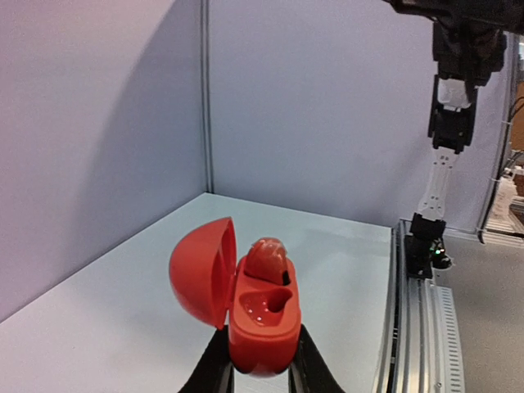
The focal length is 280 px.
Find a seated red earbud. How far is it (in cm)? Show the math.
Pixel: (266, 261)
Edges: (246, 255), (286, 263)
Size in pixels = sqrt((286 - 246)^2 + (263 - 255)^2) = 41 px
True size ≈ 1.3 cm
Depth = focal length * true size / size in pixels = 280 * 1.3 / 41 = 8.9 cm
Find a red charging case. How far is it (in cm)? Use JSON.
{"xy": [210, 286], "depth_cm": 7.8}
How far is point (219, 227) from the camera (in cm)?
9.9
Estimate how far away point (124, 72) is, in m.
0.643
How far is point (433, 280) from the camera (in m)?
0.564
